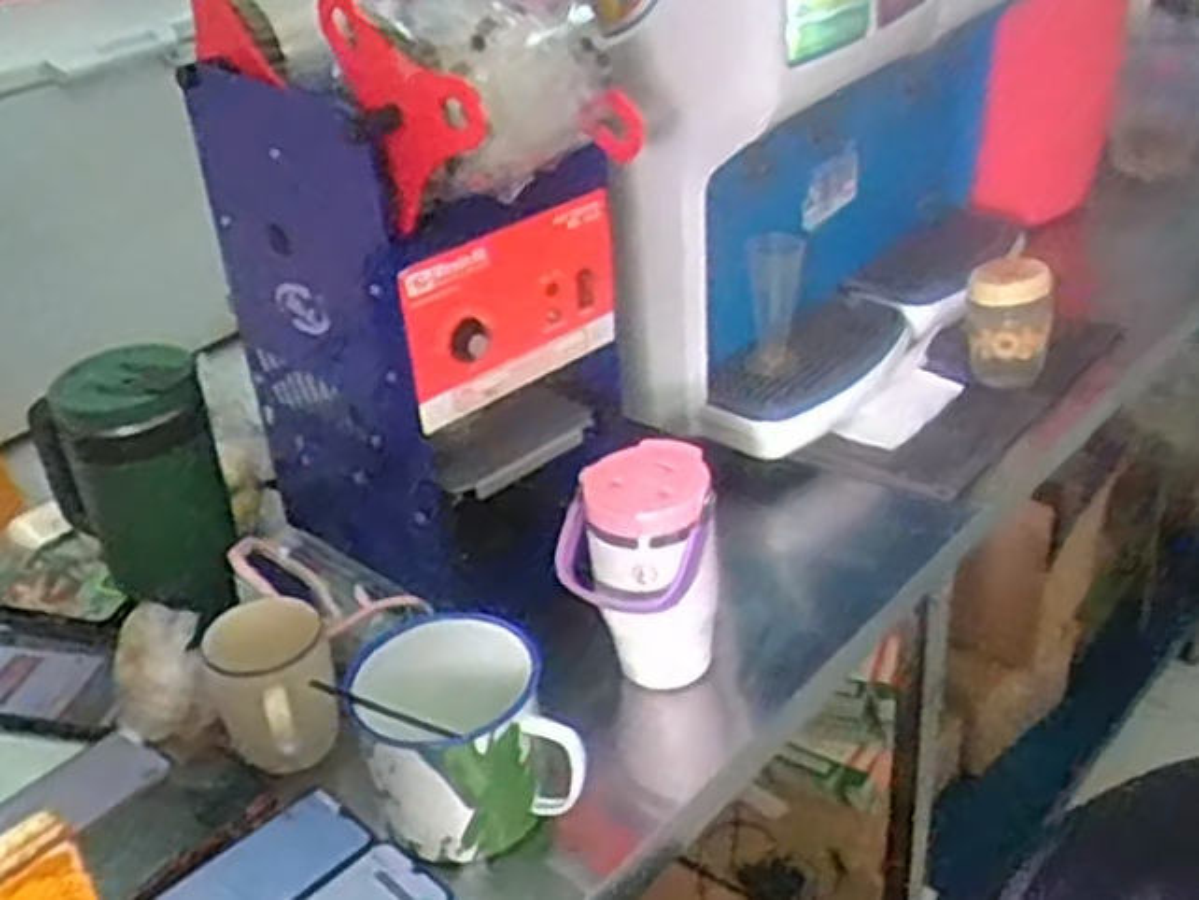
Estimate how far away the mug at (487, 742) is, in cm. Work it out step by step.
Endpoints: (406, 624), (514, 846)
Actual size ≈ 16.6 cm
Size in pixels = √((514 - 406)² + (846 - 624)²) = 247 px
Focal length ≈ 1260 px
Depth = focal length · actual size / size in pixels = 1260 · 16.6 / 247 = 84.7 cm
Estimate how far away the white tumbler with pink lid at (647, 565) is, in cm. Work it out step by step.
Endpoints: (649, 439), (649, 690)
Actual size ≈ 18.6 cm
Size in pixels = 690 - 439 = 251 px
Depth = focal length · actual size / size in pixels = 1260 · 18.6 / 251 = 93.4 cm
